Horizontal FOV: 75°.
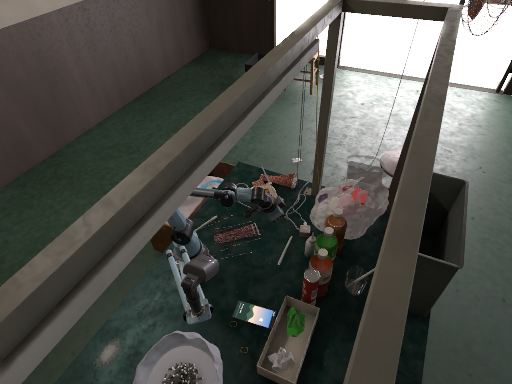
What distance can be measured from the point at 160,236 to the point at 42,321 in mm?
1928

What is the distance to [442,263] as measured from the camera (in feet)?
3.30

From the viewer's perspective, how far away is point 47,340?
1.189ft

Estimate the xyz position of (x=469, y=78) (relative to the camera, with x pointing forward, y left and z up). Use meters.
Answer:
(4.164, -2.687, 1.429)

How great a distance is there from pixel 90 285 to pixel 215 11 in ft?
17.05

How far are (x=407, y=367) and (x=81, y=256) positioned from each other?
44.79 inches

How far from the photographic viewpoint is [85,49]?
3350 millimetres

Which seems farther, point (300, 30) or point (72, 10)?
point (72, 10)

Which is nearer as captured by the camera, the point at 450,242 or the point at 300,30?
the point at 300,30

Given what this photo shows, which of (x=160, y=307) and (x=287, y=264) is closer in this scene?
(x=160, y=307)

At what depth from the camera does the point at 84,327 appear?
79.92 inches

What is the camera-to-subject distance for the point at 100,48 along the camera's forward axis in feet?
11.48

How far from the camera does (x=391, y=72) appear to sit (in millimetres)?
4372

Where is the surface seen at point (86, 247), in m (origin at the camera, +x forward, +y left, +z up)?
(0.391, 0.200, -0.066)

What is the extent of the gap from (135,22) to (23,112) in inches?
64.81

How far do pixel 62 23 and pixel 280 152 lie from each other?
2.36 meters

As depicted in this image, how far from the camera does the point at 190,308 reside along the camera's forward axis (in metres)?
0.88

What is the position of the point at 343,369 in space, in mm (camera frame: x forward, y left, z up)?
(1114, -295, -598)

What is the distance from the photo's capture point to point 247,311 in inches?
49.80

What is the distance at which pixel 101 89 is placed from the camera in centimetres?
365.6

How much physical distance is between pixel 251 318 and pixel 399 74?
4.12 m

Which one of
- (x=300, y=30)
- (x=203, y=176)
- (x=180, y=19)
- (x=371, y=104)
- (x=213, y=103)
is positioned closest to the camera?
(x=203, y=176)

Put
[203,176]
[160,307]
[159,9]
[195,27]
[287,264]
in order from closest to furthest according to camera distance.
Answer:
1. [203,176]
2. [160,307]
3. [287,264]
4. [159,9]
5. [195,27]
